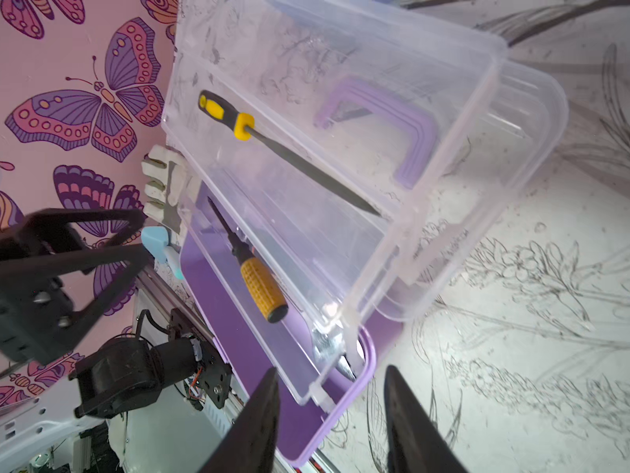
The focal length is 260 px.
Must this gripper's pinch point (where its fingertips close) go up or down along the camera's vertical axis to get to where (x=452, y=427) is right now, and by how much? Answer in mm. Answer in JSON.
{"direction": "down", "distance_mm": 96}

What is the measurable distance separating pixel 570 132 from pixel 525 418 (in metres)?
0.184

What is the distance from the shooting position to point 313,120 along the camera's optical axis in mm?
298

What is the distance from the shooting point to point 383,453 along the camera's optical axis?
25.7 cm

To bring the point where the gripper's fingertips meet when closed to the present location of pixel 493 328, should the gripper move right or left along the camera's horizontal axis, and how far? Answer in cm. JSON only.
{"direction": "right", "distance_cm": 12.7}

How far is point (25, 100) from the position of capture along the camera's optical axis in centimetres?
47.2

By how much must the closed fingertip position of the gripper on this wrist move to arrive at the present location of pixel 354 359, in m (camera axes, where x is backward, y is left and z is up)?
(-0.081, -0.021, -0.027)

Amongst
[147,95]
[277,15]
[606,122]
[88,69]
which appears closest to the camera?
[606,122]

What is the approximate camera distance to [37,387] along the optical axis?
60.8cm

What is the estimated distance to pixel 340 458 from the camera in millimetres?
291

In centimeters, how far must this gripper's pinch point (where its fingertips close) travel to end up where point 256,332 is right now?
13.9

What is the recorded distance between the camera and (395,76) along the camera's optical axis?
0.766ft

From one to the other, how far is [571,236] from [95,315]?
33.1cm

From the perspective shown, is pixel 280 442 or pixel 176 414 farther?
pixel 176 414

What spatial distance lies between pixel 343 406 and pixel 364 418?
0.095 metres

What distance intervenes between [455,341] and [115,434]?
1024mm

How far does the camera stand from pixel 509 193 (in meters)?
0.181

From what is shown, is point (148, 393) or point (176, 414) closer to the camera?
point (148, 393)

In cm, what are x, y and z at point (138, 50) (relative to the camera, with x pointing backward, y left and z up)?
(-55.6, 35.7, 35.3)

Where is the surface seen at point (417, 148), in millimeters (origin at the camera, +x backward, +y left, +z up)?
(-223, -89, 71)

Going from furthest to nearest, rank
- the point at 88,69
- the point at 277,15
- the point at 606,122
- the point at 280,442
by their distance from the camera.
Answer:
1. the point at 88,69
2. the point at 277,15
3. the point at 280,442
4. the point at 606,122

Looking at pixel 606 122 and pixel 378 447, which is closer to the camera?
pixel 606 122

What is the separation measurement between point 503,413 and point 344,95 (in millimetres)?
290

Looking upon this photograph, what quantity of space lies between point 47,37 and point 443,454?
725mm

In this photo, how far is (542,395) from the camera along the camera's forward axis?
6.84 inches

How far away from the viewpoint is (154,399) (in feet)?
1.348

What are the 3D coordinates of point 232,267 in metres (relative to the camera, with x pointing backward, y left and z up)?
(-0.267, 0.081, -0.028)
